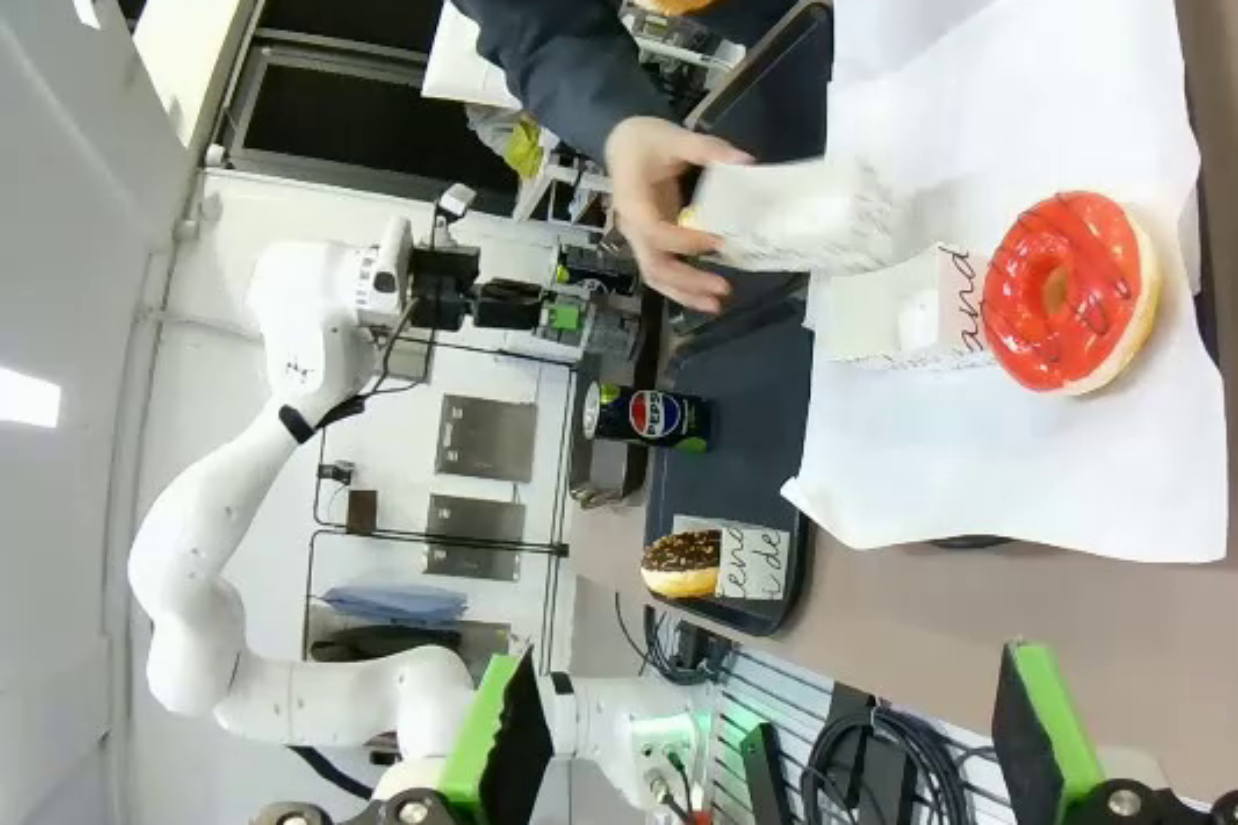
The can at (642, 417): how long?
Roughly 11.9 cm at its longest.
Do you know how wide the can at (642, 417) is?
About 5.1 cm, judging by the image.
